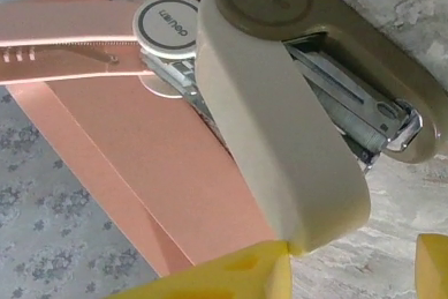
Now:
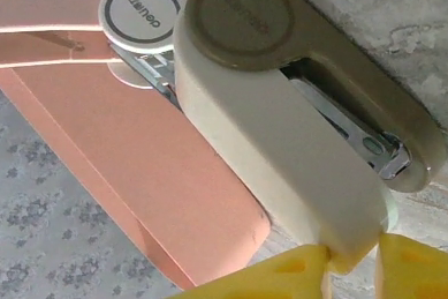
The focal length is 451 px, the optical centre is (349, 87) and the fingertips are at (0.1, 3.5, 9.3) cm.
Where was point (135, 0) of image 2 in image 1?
[165, 13]
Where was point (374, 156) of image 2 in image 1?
[389, 121]
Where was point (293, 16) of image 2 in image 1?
out of view
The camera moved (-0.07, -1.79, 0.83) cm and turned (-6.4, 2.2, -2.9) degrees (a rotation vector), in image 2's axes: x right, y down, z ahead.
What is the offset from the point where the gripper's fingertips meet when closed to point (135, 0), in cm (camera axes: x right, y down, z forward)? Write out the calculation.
Match in image 1: (165, 13)
Lens distortion: small
Without the rotation = (165, 13) rotated by (6.4, -2.2, 2.9) degrees = (145, -52)
Parallax in y = -52 - 0 = -52 px
Pixels from centre = -52 - 87 = -139 px
Depth = (focal length * move down - pixels from centre * move ahead) / parallax = (451 * (-1.79) - (-139) * 0.83) / (-52) = (-807.29 - (-115.37)) / (-52) = -691.92 / (-52) = 13.3 cm
Right of the camera = (x - centre x) * depth / focal length = (135 - 349) * 13.3 / 451 = -6.3 cm
Down from the camera = (y - centre y) * depth / focal length = (0 - 87) * 13.3 / 451 = -2.6 cm
Offset = (right, down, depth) - fingertips = (-6.3, -2.6, 13.3) - (0.1, 3.5, 9.3) = (-6.4, -6.1, 4.0) cm
Between the fingers? no
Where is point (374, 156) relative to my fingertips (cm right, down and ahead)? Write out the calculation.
Match in image 1: (389, 121)
Lens distortion: small
Without the rotation = (389, 121) rotated by (6.4, -2.2, 2.9) degrees = (371, 72)
Parallax in y = 72 - 156 = -84 px
Pixels from centre = 72 - 87 = -15 px
Depth = (focal length * move down - pixels from centre * move ahead) / parallax = (451 * (-1.79) - (-15) * 0.83) / (-84) = (-807.29 - (-12.45)) / (-84) = -794.84 / (-84) = 9.5 cm
Right of the camera = (x - centre x) * depth / focal length = (374 - 349) * 9.5 / 451 = 0.5 cm
Down from the camera = (y - centre y) * depth / focal length = (156 - 87) * 9.5 / 451 = 1.5 cm
Offset = (right, down, depth) - fingertips = (0.5, 1.5, 9.5) - (0.1, 3.5, 9.3) = (0.4, -2.0, 0.2) cm
Between the fingers? no
